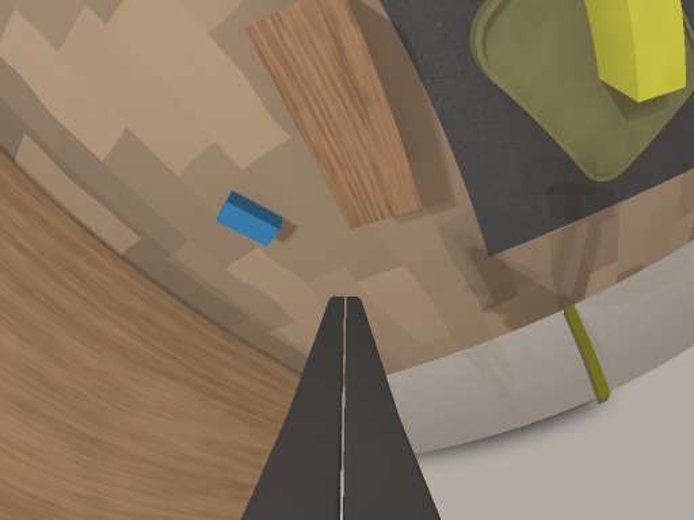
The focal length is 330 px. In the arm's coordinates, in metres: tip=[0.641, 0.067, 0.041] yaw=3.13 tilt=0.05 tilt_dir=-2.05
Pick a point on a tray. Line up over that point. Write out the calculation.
Tray: at (568, 81)
Where the gripper would land: (343, 187)
Gap right in the picture ≈ 0.154 m
Gap up in the picture ≈ 0.071 m
Picture right, in the arm's axes = (cos(yaw), sin(yaw)) = (cos(3.13), sin(3.13)) = (-1.000, 0.012)
Picture up, in the arm's axes = (-sin(yaw), cos(yaw)) = (-0.012, -1.000)
Move = gap right × picture right + gap up × picture up = 0.154 × (-1.000, 0.012) + 0.071 × (-0.012, -1.000) = (-0.155, -0.069) m
Target = tip + move = (0.641, 0.067) + (-0.155, -0.069) = (0.486, -0.002) m
Length of the move = √((-0.155)² + (-0.069)²) = 0.170 m
Lined up already (within 0.02 m)? 0.170 ≥ 0.02, so no
